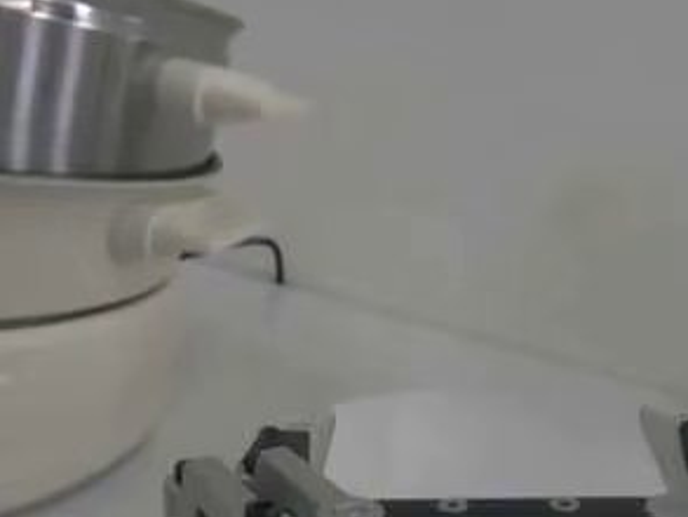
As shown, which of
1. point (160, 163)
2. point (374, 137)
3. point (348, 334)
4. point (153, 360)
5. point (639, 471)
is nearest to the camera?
point (160, 163)

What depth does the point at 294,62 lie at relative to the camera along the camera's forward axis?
0.722 meters

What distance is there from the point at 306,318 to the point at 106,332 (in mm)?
328

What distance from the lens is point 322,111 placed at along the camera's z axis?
722mm

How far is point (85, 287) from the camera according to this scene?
324 millimetres

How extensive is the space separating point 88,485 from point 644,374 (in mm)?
508

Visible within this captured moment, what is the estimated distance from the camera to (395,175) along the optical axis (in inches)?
28.24

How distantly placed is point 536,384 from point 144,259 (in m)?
0.383

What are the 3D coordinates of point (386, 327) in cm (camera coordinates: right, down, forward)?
(3.9, 6.1, 68.2)

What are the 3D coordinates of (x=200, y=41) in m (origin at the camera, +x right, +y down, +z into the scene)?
(-0.060, -0.092, 0.339)

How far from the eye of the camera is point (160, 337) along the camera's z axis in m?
0.386

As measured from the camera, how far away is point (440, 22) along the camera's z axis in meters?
0.687

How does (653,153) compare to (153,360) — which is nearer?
(153,360)

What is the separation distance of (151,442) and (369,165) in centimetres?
37.1

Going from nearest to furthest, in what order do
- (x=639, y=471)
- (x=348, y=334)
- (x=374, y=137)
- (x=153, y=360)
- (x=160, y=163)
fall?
1. (x=160, y=163)
2. (x=153, y=360)
3. (x=639, y=471)
4. (x=348, y=334)
5. (x=374, y=137)

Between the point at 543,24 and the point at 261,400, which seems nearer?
the point at 261,400

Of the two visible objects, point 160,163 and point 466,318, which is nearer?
point 160,163

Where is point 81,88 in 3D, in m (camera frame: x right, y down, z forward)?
(-0.093, -0.061, 0.293)

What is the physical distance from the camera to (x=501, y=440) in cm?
48.6

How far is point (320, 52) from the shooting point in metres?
0.716

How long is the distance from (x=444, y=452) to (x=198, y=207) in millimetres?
209

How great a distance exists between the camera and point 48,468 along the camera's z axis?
0.336 m

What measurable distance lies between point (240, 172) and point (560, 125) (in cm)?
30.0
